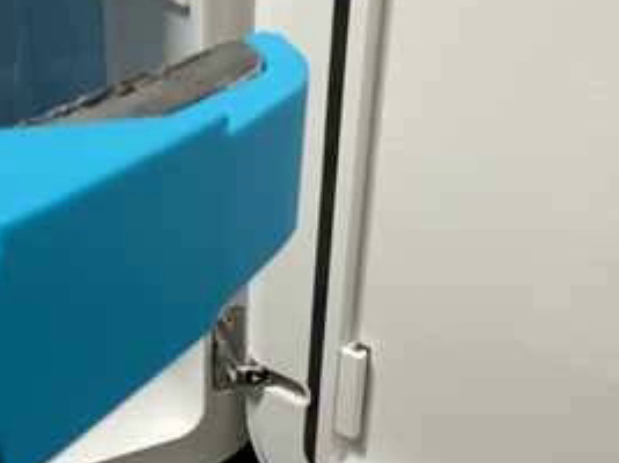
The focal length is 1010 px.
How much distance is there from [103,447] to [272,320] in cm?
8.0

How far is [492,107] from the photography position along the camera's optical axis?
271 millimetres

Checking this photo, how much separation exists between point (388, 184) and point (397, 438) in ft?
0.290

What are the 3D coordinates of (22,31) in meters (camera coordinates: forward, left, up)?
(0.447, 0.130, 0.091)

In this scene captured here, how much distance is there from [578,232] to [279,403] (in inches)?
5.08

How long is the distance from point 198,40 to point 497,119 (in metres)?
0.091

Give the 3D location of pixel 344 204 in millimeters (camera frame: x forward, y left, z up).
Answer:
(305, -10, 8)

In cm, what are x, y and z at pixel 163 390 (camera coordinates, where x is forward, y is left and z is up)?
(38.1, 5.6, -6.1)

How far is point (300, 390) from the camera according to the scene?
0.344 meters

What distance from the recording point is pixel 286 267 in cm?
32.8

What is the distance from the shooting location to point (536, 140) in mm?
268

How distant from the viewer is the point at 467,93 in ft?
0.899

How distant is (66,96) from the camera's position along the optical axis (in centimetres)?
43.4

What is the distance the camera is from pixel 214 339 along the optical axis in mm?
358

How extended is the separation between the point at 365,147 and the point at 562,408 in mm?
92

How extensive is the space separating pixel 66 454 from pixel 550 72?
0.695ft

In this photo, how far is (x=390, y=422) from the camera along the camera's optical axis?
0.333 meters

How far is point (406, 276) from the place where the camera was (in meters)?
0.308
